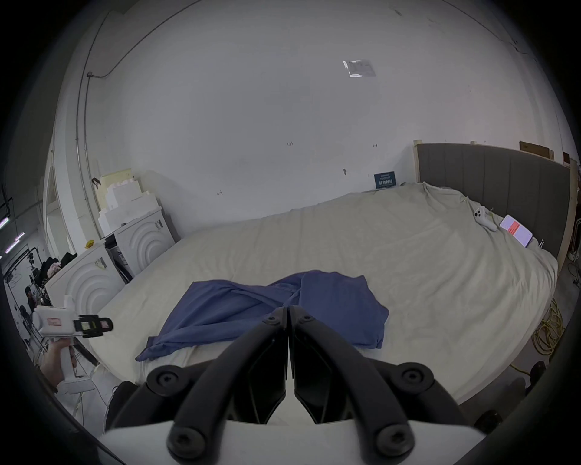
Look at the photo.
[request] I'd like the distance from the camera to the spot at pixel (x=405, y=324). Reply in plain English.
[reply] The z-distance from the camera to the spot at pixel (x=405, y=324) is 26.7 cm.
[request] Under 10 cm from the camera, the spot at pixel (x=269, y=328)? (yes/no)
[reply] Yes
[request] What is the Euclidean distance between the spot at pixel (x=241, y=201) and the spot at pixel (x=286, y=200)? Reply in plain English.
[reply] The straight-line distance between the spot at pixel (x=241, y=201) and the spot at pixel (x=286, y=200) is 36.1 cm.
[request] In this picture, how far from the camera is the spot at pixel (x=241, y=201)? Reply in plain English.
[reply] Relative to the camera, the spot at pixel (x=241, y=201) sits at a depth of 131.5 cm.
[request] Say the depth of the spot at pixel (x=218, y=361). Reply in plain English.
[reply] The spot at pixel (x=218, y=361) appears at a camera distance of 5.1 cm.
